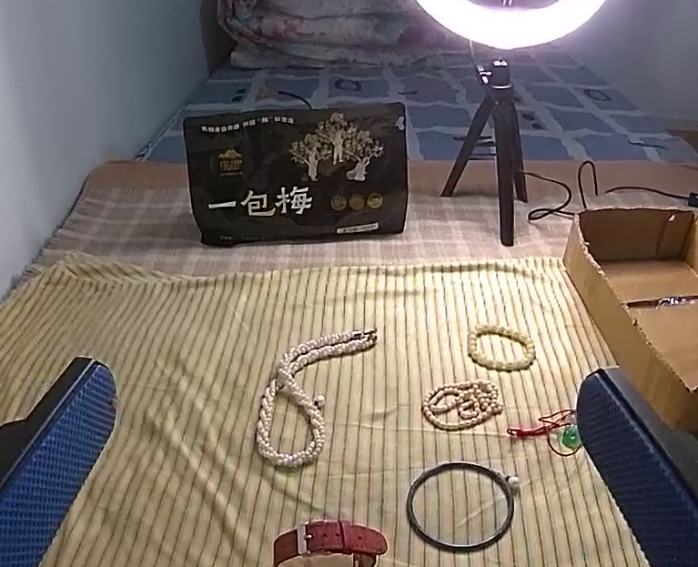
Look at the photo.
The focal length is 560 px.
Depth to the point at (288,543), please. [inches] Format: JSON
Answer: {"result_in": 11.6}
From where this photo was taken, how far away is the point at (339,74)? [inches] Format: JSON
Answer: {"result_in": 48.5}
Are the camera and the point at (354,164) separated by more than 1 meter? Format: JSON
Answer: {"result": false}
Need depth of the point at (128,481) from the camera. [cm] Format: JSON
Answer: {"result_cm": 35.9}
